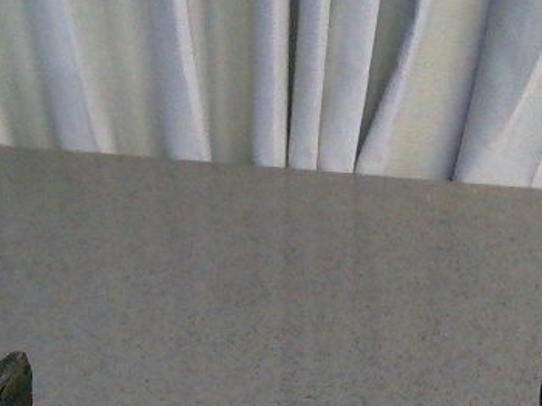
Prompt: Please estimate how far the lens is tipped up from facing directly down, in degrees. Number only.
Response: 60

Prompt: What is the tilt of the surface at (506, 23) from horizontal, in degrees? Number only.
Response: 88

